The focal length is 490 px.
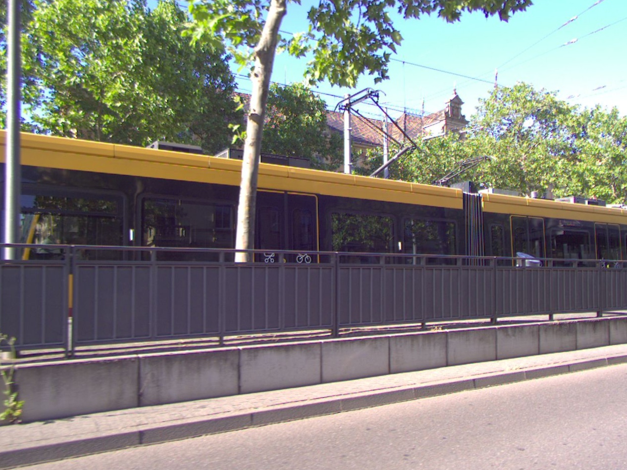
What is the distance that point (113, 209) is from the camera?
7821 millimetres

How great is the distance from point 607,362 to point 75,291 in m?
7.23

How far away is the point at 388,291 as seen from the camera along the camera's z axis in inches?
243

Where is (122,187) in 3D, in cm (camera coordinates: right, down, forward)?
(-320, -75, 808)

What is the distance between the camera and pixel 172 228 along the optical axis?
10935mm

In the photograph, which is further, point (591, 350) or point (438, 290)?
point (591, 350)

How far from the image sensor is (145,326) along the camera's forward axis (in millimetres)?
4482

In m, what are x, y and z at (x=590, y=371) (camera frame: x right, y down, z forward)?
(3.81, 1.81, 6.88)

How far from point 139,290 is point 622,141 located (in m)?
32.9

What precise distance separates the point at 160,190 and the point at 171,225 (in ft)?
8.43

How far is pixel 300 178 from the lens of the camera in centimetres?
998

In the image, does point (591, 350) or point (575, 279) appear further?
point (575, 279)

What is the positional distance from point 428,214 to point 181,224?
19.1 feet

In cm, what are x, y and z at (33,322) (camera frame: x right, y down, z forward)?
(-235, 70, 397)

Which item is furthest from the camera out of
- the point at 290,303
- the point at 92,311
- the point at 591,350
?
the point at 591,350

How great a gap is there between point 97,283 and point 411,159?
1385 inches

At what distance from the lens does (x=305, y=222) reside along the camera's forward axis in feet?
33.0

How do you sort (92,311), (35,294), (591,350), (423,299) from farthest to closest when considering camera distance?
(591,350)
(423,299)
(92,311)
(35,294)

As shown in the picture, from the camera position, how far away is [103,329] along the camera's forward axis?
4308mm

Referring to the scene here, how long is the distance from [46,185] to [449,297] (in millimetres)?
6277

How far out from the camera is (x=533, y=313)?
818 centimetres

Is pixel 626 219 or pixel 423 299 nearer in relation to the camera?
pixel 423 299

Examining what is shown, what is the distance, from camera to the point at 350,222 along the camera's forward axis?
1371 cm
